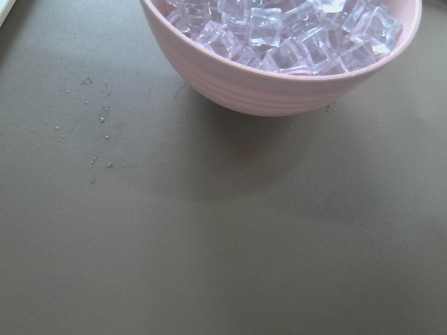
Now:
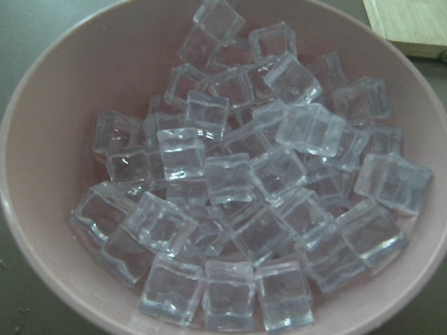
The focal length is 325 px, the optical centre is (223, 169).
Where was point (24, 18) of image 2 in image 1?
out of view
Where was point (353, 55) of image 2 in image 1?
out of view
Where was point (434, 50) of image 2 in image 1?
out of view
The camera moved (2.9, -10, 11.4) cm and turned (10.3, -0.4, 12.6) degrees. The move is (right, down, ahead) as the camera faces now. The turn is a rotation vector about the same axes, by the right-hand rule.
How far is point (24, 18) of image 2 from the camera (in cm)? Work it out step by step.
In image 1: out of view, so can't triangulate
Depth ≈ 32.1 cm
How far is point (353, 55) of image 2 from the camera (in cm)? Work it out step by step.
In image 1: out of view, so can't triangulate
Depth ≈ 19.3 cm
